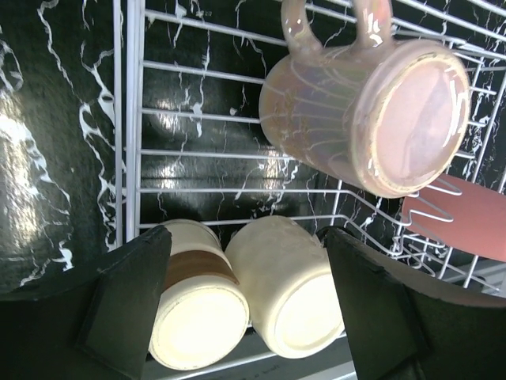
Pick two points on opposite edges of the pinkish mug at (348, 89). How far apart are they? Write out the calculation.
Real span ≈ 13.1 cm
Edge pixels: (271, 71), (467, 118)
Apparent span = √((467 - 271)² + (118 - 71)²) = 202 px
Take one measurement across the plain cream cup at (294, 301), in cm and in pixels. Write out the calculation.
Real span ≈ 11.6 cm
Edge pixels: (262, 217), (314, 353)
Apparent span = √((314 - 262)² + (353 - 217)²) = 146 px
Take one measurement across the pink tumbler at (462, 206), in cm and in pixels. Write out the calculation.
Real span ≈ 6.8 cm
Edge pixels: (450, 245), (470, 183)
Apparent span = √((470 - 450)² + (245 - 183)²) = 65 px
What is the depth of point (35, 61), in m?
0.20
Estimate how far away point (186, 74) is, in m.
0.24
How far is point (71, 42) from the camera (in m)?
0.20
